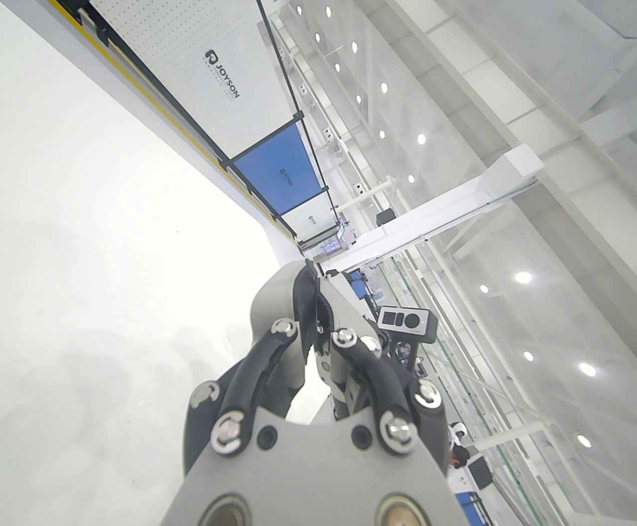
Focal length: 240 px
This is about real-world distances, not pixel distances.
The estimated distance from the spot at pixel (429, 110) to the spot at pixel (560, 96) is 1.91 meters.
Of the spot at pixel (519, 380) and the spot at pixel (505, 138), the more remote from the camera is the spot at pixel (519, 380).
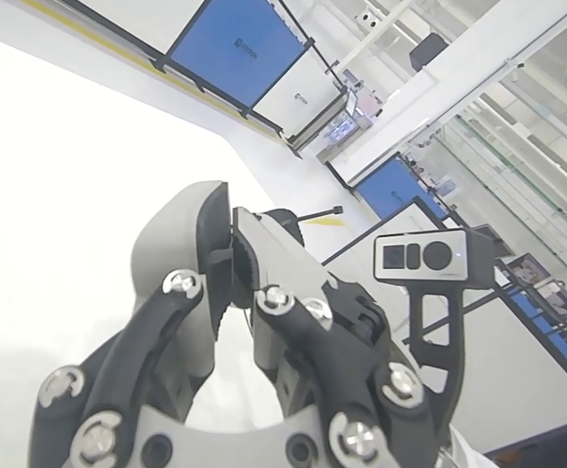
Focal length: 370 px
The estimated distance from the spot at pixel (290, 120) to the spot at pixel (438, 177) is 2.95 meters.
Of the spot at pixel (555, 148) and the spot at pixel (34, 399), the more remote from the camera is the spot at pixel (555, 148).
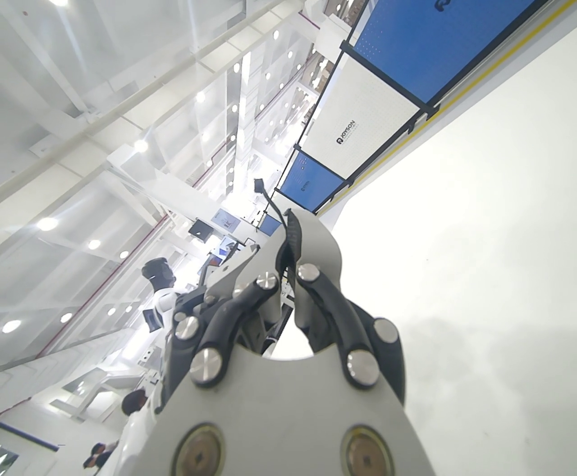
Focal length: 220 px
The estimated distance from the spot at pixel (109, 68) to the spot at pixel (345, 110) is 6.17 meters.
Of the spot at pixel (109, 68) and the spot at pixel (115, 350), the more remote from the camera is the spot at pixel (115, 350).
